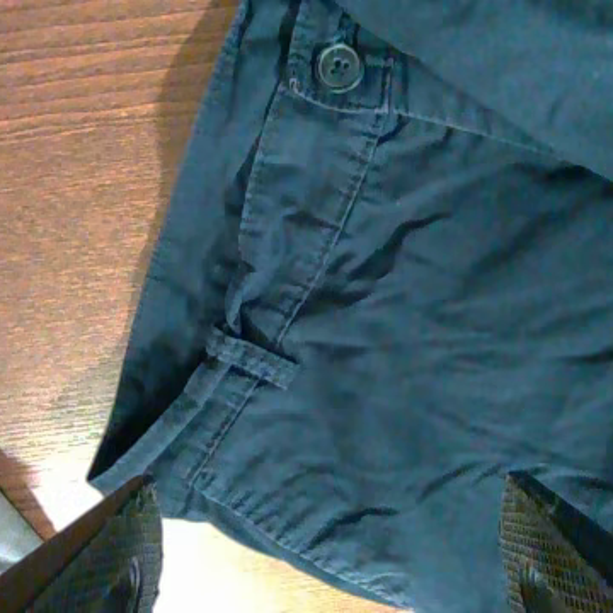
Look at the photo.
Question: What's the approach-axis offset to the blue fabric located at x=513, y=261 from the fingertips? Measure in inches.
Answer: Along the tool axis, the blue fabric located at x=513, y=261 sits beyond the tool tip by 5.2 in.

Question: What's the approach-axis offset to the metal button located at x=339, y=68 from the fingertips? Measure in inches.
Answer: Along the tool axis, the metal button located at x=339, y=68 sits beyond the tool tip by 4.8 in.

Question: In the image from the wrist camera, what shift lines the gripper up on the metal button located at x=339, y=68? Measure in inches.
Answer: In the plane perpendicular to the gripper's axis, the tool must move to align with the metal button located at x=339, y=68 by 0.1 in right and 2.5 in up.

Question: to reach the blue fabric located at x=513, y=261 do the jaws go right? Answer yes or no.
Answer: yes

